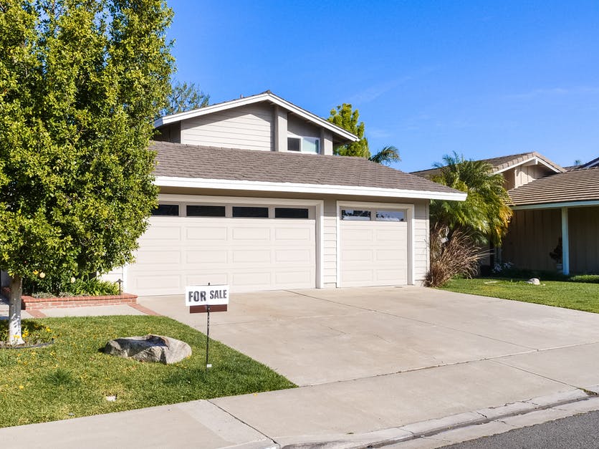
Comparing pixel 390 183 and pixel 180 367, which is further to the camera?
pixel 390 183

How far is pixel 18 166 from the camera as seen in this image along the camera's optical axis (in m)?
6.01

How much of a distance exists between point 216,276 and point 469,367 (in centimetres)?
766

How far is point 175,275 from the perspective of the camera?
12833mm

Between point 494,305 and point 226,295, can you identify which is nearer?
point 226,295

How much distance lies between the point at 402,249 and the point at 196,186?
694cm

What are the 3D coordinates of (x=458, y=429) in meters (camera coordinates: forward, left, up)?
(4.94, -1.44, -1.85)

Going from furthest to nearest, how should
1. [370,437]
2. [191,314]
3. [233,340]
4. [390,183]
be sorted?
1. [390,183]
2. [191,314]
3. [233,340]
4. [370,437]

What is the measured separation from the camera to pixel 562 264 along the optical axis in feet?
67.7

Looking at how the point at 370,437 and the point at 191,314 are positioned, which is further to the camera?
the point at 191,314

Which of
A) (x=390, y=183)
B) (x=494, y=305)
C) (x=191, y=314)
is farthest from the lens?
(x=390, y=183)

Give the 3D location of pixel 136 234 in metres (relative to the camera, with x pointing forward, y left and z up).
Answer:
(7.09, 2.17, -0.13)

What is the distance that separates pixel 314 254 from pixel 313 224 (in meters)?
0.83

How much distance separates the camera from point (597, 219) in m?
20.4

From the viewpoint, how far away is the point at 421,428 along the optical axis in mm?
4830

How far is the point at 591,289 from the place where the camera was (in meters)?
16.0

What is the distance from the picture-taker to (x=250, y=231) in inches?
547

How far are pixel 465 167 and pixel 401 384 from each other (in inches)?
593

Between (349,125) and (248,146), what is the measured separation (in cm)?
1486

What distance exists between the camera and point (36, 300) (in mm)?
9976

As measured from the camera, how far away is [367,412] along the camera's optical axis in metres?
5.17

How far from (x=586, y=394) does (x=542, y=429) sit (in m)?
1.41

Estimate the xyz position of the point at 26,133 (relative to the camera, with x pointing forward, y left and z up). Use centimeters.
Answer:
(597, 309, 103)
